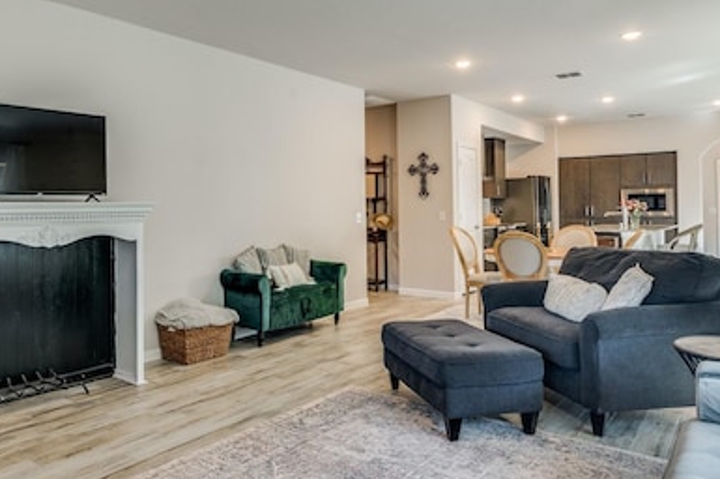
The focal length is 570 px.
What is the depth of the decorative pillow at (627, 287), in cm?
343.2
